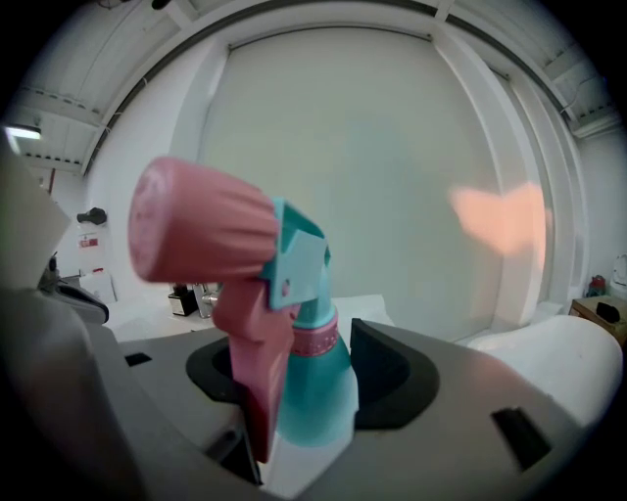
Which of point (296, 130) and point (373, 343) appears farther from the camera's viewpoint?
point (296, 130)

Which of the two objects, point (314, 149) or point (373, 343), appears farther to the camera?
point (314, 149)

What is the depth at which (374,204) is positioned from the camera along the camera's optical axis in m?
0.492

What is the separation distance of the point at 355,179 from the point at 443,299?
2.004 ft

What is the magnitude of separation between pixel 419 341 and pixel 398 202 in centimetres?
54.6

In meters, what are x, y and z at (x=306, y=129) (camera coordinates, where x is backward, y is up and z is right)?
(-0.499, 0.478, -0.034)

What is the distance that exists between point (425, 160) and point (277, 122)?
63.5 centimetres

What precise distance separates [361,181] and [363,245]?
22.9 centimetres

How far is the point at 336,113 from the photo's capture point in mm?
483

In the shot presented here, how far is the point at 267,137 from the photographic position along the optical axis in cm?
51.7

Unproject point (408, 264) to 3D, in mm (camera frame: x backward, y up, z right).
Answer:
(-493, -61, 346)

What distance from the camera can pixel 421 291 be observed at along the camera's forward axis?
49.3cm

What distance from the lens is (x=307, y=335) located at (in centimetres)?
6.8

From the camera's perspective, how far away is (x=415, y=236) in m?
0.485

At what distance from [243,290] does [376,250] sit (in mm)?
518

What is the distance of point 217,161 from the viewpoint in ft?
1.805

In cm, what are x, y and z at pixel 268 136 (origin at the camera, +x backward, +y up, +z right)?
(-51.6, 46.8, -19.1)

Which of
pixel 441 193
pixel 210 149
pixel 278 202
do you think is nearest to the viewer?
pixel 278 202

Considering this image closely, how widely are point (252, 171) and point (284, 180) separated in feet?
0.489

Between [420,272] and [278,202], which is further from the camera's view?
[420,272]

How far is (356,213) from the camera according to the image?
49.8 cm

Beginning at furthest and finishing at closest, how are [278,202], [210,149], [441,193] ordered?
1. [210,149]
2. [441,193]
3. [278,202]

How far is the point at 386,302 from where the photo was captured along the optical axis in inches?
19.72
